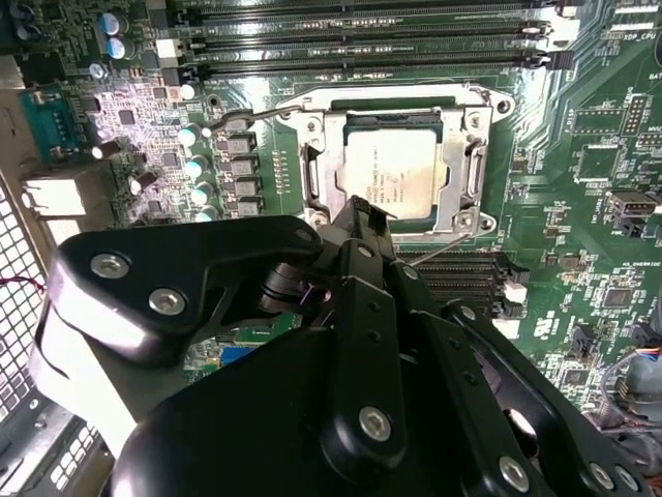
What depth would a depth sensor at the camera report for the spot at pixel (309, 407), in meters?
0.072
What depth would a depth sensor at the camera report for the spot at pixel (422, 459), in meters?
0.073
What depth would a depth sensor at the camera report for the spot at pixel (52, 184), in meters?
0.176
